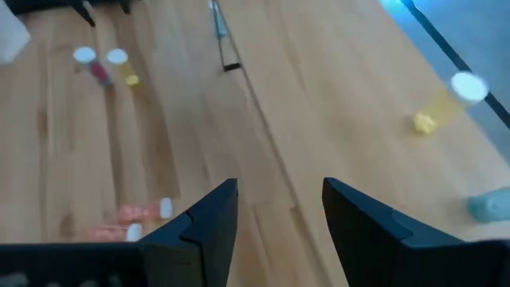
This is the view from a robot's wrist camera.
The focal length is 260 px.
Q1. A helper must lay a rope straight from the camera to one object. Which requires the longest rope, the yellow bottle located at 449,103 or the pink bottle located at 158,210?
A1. the pink bottle

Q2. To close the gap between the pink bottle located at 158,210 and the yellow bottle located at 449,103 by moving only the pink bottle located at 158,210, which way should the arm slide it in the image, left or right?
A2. right

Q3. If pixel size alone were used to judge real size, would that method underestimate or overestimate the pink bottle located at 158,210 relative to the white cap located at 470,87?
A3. underestimate

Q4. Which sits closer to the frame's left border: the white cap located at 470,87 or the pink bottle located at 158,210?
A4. the pink bottle

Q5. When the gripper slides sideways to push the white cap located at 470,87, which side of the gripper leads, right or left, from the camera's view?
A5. right

